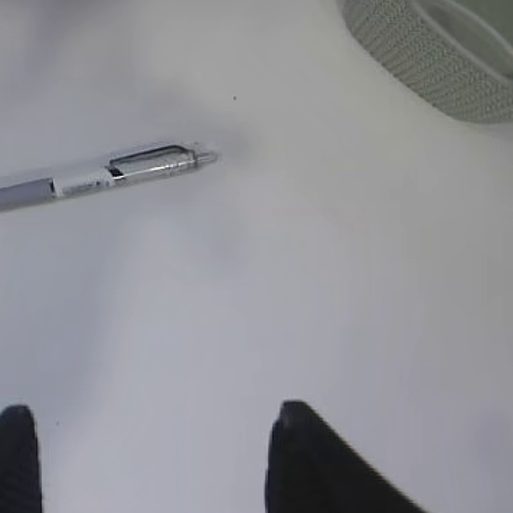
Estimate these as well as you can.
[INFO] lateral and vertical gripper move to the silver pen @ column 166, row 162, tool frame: Right 1.4 cm, down 3.4 cm.
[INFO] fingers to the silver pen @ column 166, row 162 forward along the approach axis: 29.0 cm.
